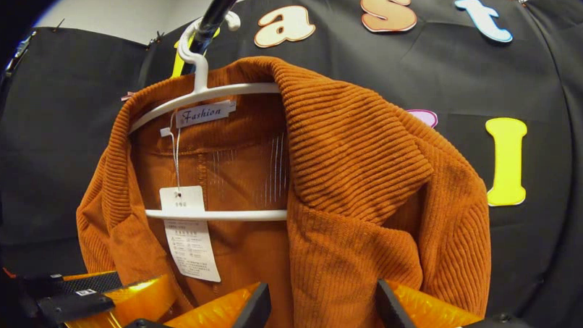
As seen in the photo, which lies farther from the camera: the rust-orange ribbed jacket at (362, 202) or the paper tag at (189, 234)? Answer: The paper tag
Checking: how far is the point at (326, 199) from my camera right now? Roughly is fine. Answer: 116 millimeters
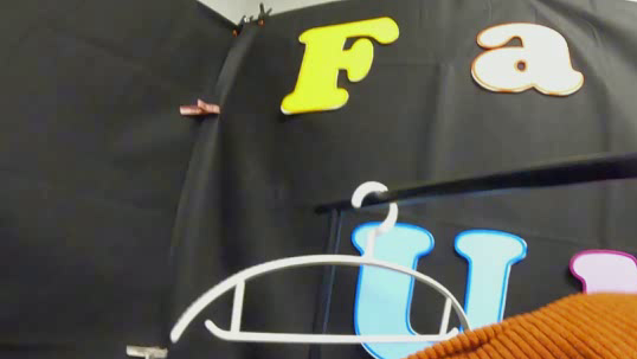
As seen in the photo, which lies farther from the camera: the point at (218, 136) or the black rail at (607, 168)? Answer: The point at (218, 136)
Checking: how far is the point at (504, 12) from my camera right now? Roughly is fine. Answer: 781 millimeters
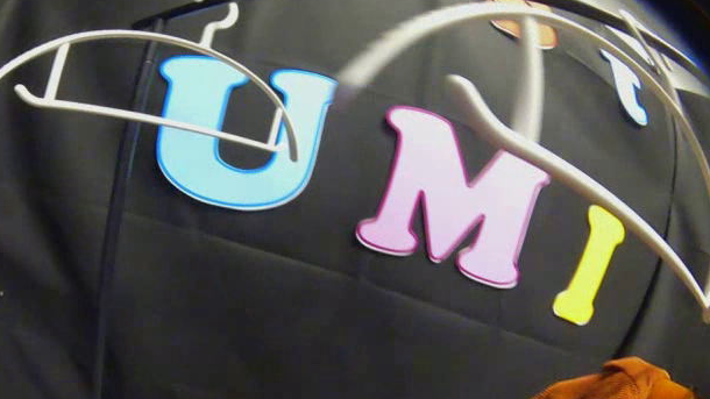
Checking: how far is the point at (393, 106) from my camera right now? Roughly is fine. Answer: 660 millimeters
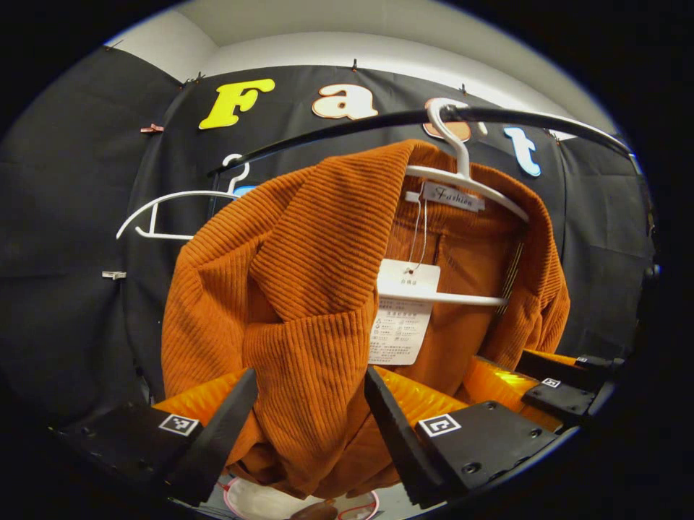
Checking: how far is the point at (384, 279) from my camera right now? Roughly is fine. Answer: 154 millimeters
